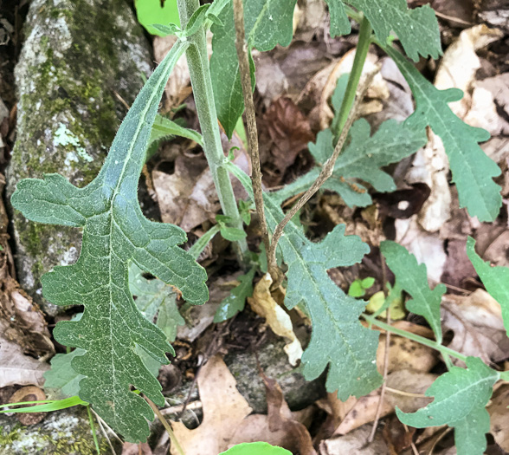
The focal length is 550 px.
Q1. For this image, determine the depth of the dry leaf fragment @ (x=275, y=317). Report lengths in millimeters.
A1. 284 mm or so.

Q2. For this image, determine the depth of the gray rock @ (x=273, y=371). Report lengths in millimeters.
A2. 289 mm or so.

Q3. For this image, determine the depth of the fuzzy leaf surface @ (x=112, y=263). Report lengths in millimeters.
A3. 210 mm or so.

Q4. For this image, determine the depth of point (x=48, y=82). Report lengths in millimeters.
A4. 284 mm or so.

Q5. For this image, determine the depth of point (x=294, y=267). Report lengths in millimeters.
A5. 247 mm or so.

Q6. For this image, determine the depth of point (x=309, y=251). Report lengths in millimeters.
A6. 249 mm or so.

